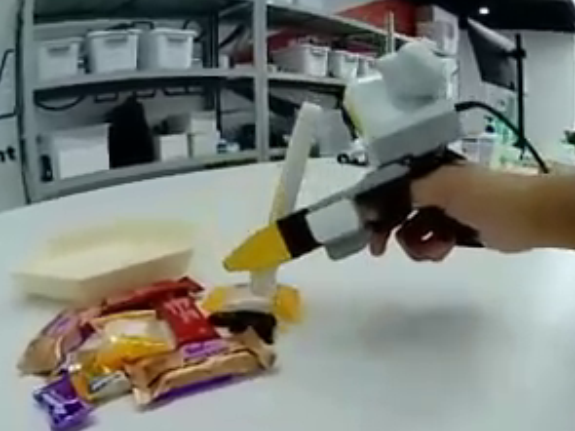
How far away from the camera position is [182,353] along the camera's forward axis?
22.7cm

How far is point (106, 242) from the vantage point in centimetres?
48.4

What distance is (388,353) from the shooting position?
0.250 m

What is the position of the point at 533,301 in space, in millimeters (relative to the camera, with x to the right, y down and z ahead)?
(225, 69, 322)

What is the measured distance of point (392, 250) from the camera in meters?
0.466

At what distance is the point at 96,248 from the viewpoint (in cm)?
47.3

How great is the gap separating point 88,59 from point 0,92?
2.338 ft

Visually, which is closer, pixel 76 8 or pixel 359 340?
pixel 359 340

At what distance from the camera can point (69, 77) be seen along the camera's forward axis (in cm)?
190.5

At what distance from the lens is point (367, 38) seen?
3.698 metres

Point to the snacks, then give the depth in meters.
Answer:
(145,348), 0.236 meters

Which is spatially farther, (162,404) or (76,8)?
(76,8)

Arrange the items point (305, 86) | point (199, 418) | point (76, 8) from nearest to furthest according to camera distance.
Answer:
point (199, 418) < point (76, 8) < point (305, 86)

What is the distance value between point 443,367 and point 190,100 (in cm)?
310.0

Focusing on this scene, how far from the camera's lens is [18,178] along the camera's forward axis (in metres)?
2.317

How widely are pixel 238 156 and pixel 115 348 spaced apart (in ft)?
8.455

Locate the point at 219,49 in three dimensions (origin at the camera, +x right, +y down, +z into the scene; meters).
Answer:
(-0.538, -1.358, 3.120)

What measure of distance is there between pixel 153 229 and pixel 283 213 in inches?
10.32
